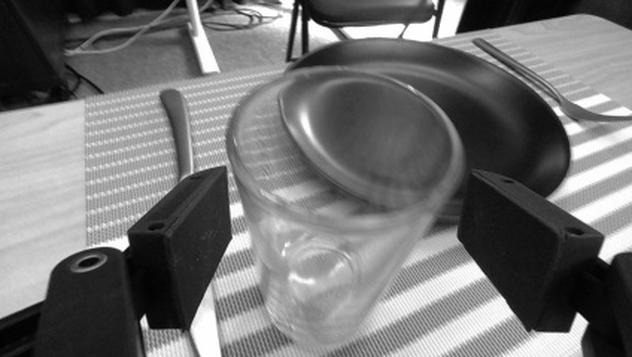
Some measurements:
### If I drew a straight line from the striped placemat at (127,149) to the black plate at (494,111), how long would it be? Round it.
around 11 inches

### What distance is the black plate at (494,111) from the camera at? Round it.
around 10 inches

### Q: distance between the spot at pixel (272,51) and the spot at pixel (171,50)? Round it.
around 18 inches

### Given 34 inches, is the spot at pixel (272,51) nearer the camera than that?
no

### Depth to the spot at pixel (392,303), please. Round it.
around 7 inches

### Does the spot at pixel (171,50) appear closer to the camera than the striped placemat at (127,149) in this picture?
no

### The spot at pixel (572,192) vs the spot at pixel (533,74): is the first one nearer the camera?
yes

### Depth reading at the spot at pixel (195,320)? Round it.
around 6 inches

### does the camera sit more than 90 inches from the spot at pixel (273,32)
no

